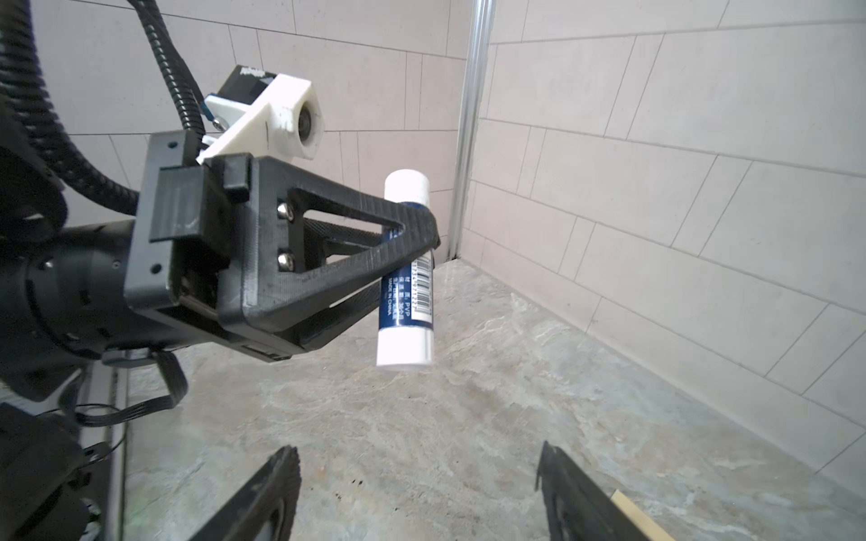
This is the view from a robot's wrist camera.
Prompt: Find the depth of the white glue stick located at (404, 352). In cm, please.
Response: 12 cm

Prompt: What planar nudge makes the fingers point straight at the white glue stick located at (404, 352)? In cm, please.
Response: 0 cm left; 1 cm up

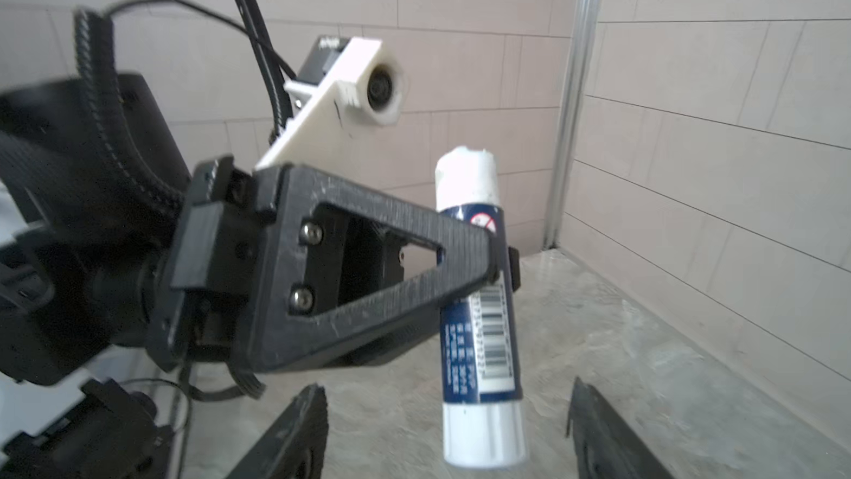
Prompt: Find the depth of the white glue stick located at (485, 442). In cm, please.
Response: 10 cm

